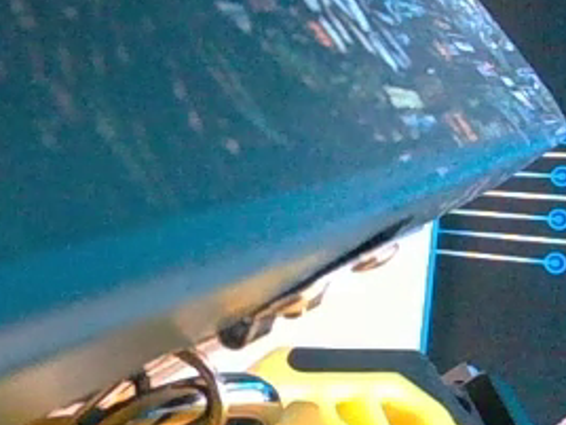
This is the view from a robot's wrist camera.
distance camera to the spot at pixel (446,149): 3.9 in
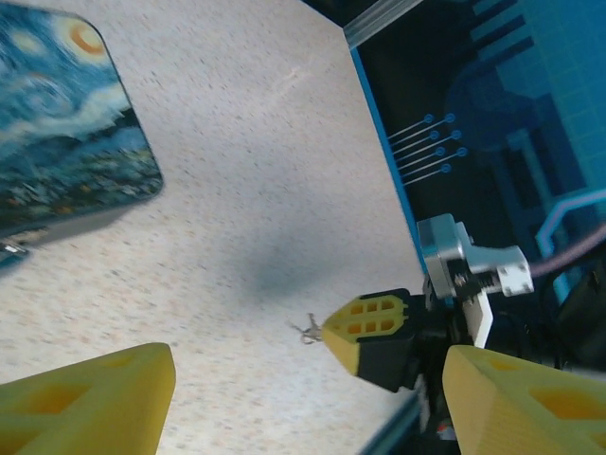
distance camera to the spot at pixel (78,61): 9.0 in
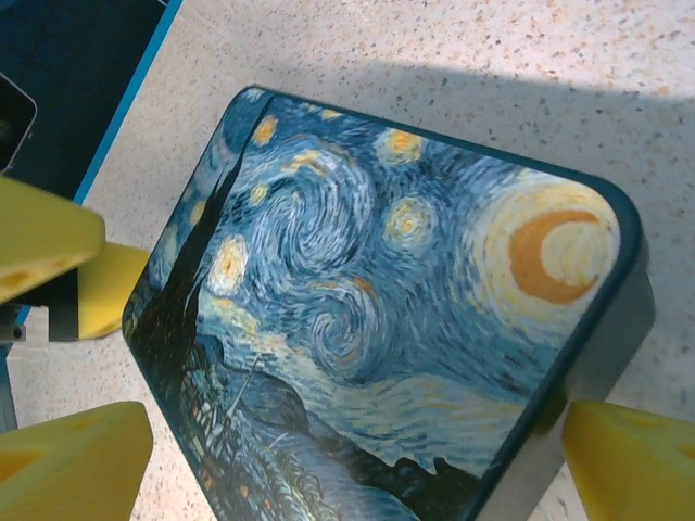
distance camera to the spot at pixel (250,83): 13.4 in
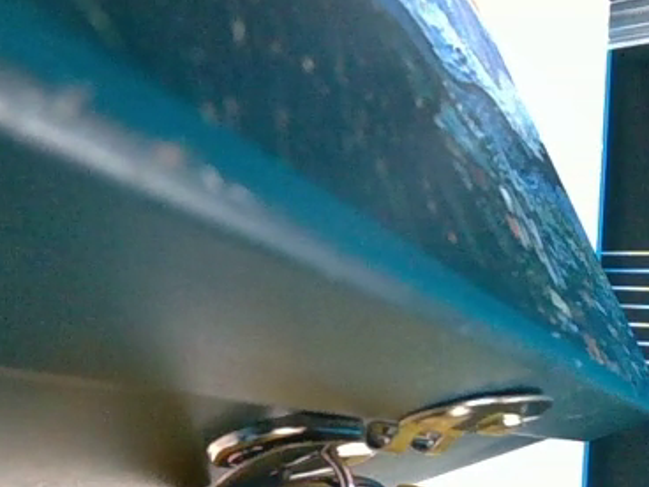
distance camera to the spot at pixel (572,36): 23.3 in
